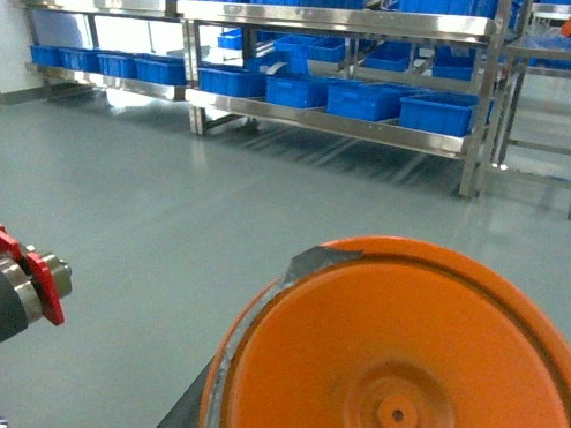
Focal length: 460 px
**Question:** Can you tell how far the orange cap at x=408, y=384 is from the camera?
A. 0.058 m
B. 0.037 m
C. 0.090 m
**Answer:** C

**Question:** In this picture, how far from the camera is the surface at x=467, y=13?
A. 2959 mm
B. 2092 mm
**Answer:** B

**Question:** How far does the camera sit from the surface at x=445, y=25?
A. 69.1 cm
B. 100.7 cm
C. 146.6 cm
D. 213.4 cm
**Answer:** D

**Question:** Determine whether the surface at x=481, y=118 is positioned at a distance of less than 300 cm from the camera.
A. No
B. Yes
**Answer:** B

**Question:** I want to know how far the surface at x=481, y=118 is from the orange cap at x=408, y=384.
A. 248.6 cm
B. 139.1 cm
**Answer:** A

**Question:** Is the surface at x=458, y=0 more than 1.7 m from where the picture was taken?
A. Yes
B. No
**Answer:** A

